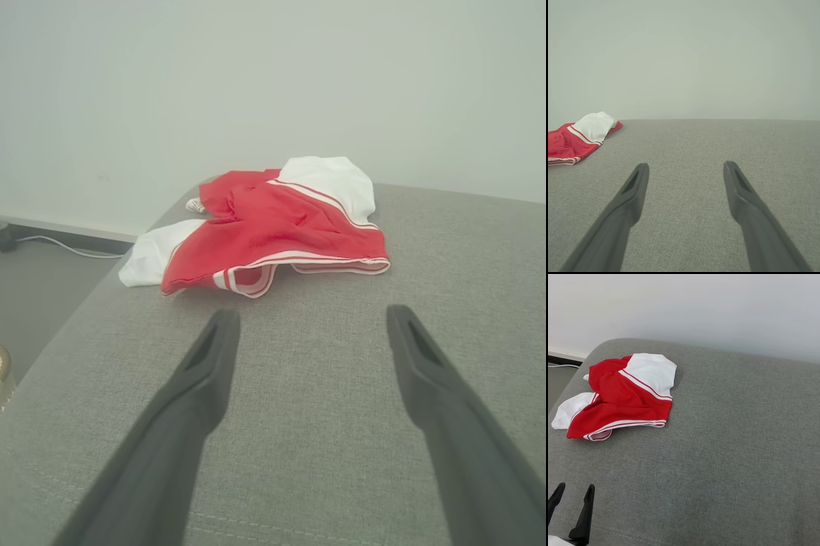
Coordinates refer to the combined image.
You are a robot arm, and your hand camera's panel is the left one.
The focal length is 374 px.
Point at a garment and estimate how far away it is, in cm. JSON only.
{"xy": [275, 227], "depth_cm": 32.6}
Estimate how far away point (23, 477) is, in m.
0.233
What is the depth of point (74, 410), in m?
0.256
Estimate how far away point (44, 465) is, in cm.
23.5
